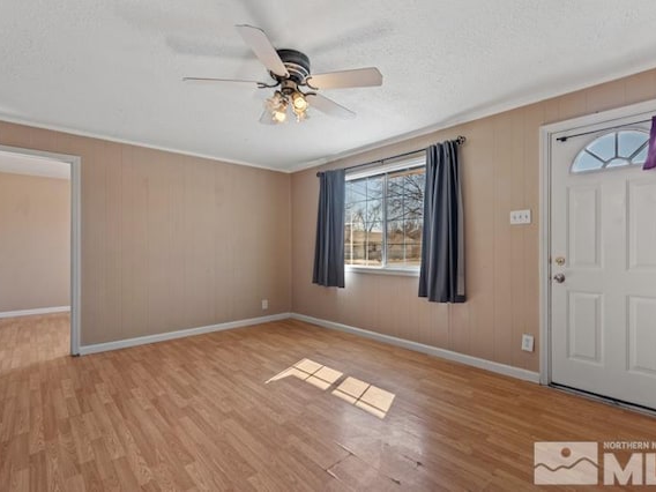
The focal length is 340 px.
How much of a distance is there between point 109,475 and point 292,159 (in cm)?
402

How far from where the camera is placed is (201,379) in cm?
305

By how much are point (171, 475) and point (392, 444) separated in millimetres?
1214

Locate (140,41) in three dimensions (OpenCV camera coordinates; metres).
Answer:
(-1.14, -1.25, 2.11)

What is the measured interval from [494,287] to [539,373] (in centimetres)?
80

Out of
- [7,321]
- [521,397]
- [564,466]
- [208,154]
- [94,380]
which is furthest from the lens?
[7,321]

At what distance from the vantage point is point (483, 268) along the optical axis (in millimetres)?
3148

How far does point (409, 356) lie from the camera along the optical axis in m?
3.54

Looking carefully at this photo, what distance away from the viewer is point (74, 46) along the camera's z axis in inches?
85.6

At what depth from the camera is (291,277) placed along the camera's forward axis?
5.57m

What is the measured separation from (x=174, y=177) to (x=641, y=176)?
4763 mm

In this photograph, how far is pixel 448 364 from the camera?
10.7 ft

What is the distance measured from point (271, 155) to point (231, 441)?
11.7 feet

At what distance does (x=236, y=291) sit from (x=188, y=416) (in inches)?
106

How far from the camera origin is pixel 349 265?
15.1ft

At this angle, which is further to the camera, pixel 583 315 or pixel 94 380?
pixel 94 380

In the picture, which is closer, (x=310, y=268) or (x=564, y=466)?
(x=564, y=466)

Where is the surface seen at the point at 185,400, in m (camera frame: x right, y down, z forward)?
(-1.09, 1.19, 2.64)

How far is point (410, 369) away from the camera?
3181mm

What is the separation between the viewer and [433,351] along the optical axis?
3.53m

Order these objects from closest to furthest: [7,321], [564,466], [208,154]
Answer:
[564,466], [208,154], [7,321]

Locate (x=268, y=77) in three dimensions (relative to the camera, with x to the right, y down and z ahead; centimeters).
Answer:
(-44, -127, 256)

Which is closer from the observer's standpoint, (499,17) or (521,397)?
(499,17)
